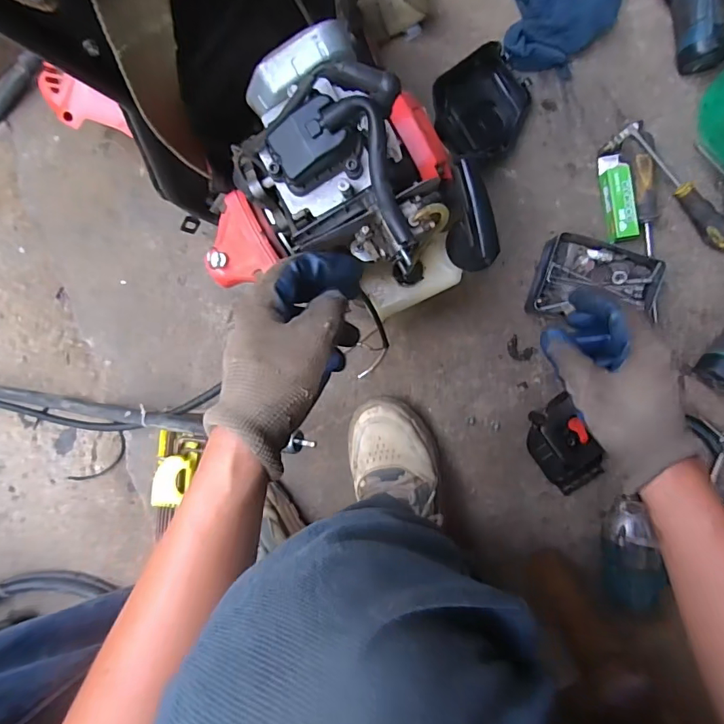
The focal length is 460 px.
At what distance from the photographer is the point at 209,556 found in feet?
0.827

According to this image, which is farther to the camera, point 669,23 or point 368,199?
point 669,23

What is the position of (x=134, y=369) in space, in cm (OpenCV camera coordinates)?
(-31.1, 1.1, 62.8)

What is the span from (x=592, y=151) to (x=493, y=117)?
132 mm

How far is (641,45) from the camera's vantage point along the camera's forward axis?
56.6 cm

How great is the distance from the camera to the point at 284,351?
10.65 inches

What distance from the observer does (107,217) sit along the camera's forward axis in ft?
2.043

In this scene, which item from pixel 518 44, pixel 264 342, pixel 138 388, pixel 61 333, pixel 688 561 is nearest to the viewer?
pixel 264 342

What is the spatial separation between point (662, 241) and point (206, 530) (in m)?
0.606

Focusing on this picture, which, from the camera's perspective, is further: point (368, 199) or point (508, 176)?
point (508, 176)

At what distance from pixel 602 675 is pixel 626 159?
1.797ft

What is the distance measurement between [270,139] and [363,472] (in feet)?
1.216

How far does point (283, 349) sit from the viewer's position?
0.271 meters

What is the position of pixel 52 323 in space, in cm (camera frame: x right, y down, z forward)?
(-52.0, -6.4, 77.1)

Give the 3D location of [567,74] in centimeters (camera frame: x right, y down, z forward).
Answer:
(25.5, -35.6, 57.0)

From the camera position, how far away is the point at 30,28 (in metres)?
0.282

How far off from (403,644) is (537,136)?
616 millimetres

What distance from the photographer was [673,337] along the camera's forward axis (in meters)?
0.571

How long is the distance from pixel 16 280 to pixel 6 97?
0.962 ft

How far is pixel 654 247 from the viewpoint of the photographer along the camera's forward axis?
0.566 metres

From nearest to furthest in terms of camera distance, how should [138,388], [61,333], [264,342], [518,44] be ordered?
[264,342] < [518,44] < [138,388] < [61,333]

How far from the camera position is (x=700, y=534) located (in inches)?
11.65

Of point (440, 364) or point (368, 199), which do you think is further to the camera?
point (440, 364)
